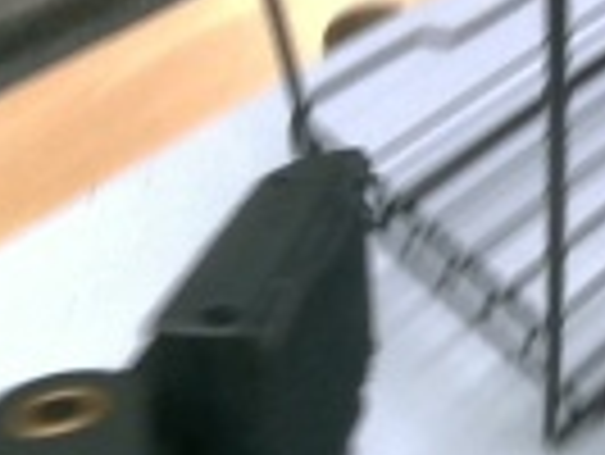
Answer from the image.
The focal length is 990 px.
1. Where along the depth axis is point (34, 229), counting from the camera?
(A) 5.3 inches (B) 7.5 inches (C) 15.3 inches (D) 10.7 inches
(C) 15.3 inches
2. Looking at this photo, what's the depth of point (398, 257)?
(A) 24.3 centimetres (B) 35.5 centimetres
(B) 35.5 centimetres
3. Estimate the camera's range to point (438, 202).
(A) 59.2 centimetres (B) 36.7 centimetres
(B) 36.7 centimetres
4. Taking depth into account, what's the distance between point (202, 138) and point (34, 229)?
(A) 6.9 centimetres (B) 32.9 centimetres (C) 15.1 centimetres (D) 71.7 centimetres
(A) 6.9 centimetres
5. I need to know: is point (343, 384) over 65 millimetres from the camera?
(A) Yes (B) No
(A) Yes
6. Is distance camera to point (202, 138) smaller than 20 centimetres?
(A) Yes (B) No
(B) No
